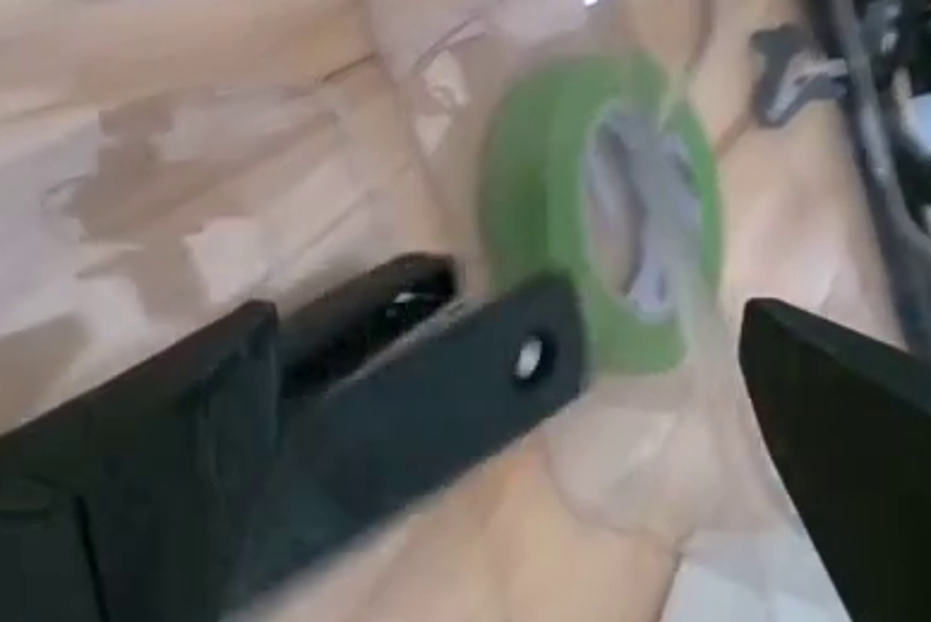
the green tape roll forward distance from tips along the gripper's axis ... 20 cm
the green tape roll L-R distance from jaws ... 4 cm right
